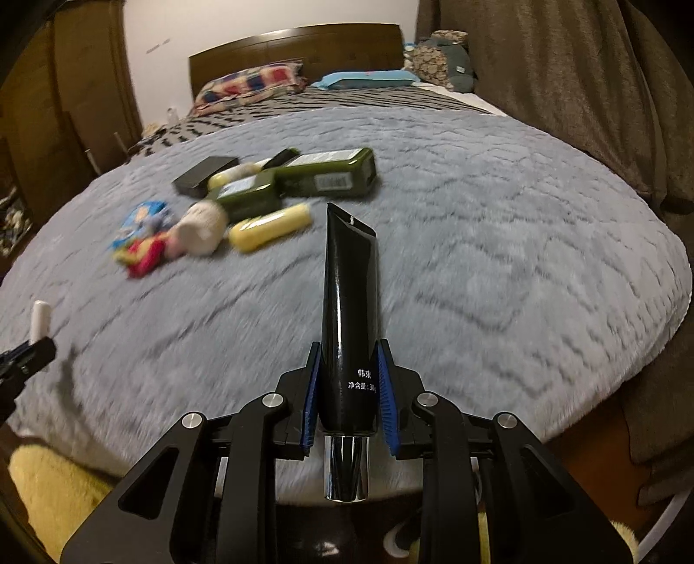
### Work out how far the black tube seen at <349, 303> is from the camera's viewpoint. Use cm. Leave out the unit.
11.8

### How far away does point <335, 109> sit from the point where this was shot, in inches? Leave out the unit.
22.6

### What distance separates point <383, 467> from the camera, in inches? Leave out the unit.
3.6

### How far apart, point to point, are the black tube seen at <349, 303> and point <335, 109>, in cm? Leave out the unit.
64.5

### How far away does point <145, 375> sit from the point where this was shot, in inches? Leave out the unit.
4.7

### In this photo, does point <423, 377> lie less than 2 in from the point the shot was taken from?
no

